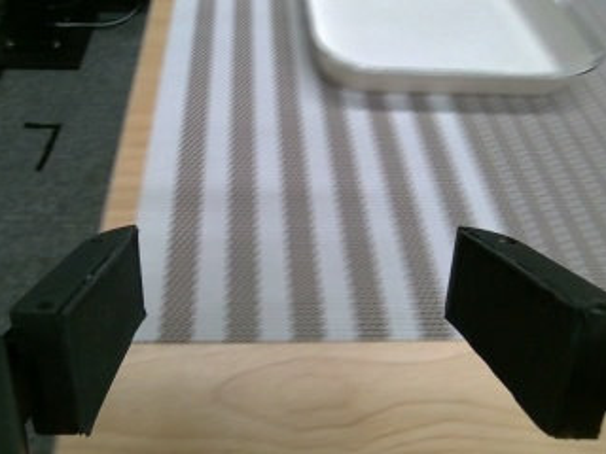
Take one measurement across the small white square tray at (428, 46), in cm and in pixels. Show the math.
Real size ≈ 15.1 cm
Opposite edges: (313, 47), (601, 47)
Size in the image = 601 - 313 = 288 px
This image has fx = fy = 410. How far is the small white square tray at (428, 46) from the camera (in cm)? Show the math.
Distance = focal length × real size / size in the image = 410 × 15.1 / 288 = 21.5 cm
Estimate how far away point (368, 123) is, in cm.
19.9
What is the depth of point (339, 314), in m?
0.146
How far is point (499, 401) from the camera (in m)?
0.132
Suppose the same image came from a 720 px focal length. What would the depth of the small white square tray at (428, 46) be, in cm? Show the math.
Distance = focal length × real size / size in the image = 720 × 15.1 / 288 = 37.8 cm
